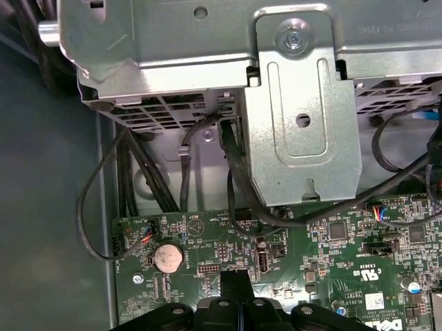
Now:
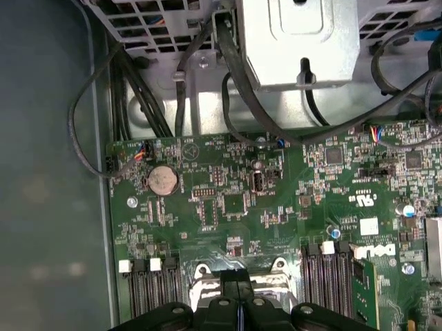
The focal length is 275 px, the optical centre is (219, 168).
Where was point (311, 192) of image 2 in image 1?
[316, 267]
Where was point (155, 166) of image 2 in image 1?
[160, 243]
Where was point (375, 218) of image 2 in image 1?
[380, 293]
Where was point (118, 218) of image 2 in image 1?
[124, 295]
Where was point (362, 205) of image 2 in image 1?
[366, 279]
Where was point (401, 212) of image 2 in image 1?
[406, 288]
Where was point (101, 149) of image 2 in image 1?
[108, 226]
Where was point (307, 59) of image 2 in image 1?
[311, 179]
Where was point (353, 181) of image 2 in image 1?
[357, 256]
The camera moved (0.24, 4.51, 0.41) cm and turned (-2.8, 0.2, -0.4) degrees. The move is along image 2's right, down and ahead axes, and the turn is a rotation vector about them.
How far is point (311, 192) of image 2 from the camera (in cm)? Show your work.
Same point in image 1: (316, 267)
Lens distortion: small
Corrected for the turn = (316, 267) rotated by (2.8, -0.2, 0.4) degrees = (313, 253)
Disparity in y = 253 - 192 = 61 px
Pixels from centre = 253 - 168 = 85 px
Depth = (focal length × move down - pixels from centre × move ahead) / disparity = (275 × 4.51 - 85 × 0.41) / 61 = (1240.25 - 34.85) / 61 = 1205.4 / 61 = 19.8 cm
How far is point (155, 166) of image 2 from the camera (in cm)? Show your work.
Same point in image 1: (160, 243)
Lens distortion: small
Corrected for the turn = (160, 243) rotated by (2.8, -0.2, 0.4) degrees = (159, 228)
Disparity in y = 228 - 166 = 62 px
Pixels from centre = 228 - 168 = 60 px
Depth = (focal length × move down - pixels from centre × move ahead) / disparity = (275 × 4.51 - 60 × 0.41) / 62 = (1240.25 - 24.6) / 62 = 1215.65 / 62 = 19.6 cm
